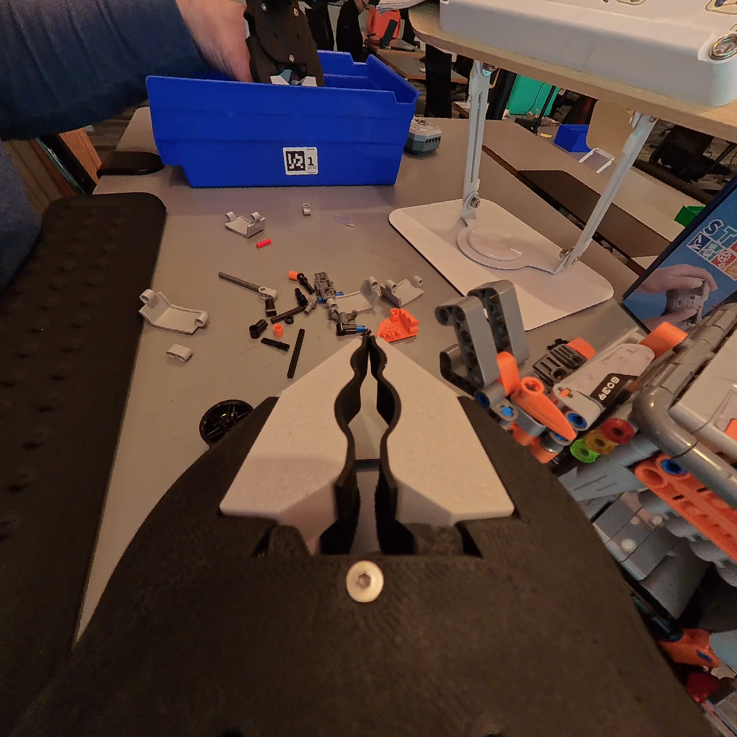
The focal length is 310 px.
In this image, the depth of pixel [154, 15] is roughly 321 mm.
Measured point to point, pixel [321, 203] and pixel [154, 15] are 238 mm apart.
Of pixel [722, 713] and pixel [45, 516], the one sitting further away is pixel [45, 516].
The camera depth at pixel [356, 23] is 3797 mm.
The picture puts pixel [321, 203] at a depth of 386 mm.
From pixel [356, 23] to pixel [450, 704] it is 5699 mm.
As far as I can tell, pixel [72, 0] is 298 mm from the camera.
